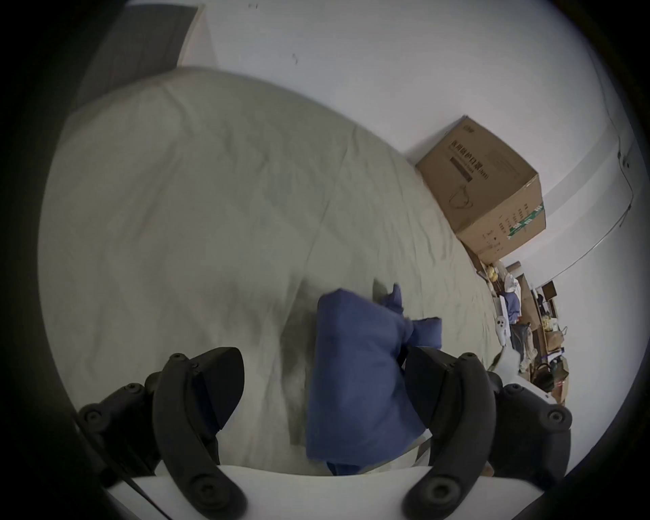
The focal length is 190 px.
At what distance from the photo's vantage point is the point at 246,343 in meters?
0.155

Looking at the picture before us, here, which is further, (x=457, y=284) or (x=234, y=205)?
(x=457, y=284)

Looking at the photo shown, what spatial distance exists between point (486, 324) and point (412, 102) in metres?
1.103

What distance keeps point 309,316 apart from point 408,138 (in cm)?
117.0

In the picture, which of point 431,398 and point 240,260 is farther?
point 240,260

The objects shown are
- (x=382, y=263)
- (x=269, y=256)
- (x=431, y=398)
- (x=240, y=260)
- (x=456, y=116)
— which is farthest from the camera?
(x=456, y=116)

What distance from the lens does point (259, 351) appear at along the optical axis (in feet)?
0.518

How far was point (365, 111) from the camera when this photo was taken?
79.7 centimetres

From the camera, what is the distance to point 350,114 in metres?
0.816

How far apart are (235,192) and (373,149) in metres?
0.638

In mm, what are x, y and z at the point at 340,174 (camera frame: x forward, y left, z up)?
(399, -34, 192)

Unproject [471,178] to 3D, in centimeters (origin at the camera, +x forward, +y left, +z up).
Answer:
(68.7, -69.5, 39.0)

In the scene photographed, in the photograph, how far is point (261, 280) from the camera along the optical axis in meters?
0.194

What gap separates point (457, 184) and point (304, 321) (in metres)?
0.984

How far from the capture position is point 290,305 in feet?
0.648

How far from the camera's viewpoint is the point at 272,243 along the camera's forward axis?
8.79 inches

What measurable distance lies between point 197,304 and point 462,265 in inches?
29.71

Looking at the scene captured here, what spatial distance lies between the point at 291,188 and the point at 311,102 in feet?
2.297

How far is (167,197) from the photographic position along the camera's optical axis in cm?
17.1

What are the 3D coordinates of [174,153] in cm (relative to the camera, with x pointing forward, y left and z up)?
(20.1, 23.0, 16.4)

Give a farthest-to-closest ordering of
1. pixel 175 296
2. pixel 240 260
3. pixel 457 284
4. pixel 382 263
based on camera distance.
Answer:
pixel 457 284
pixel 382 263
pixel 240 260
pixel 175 296

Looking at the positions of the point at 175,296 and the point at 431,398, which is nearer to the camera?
the point at 431,398

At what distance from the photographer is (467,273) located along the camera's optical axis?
1.917 feet
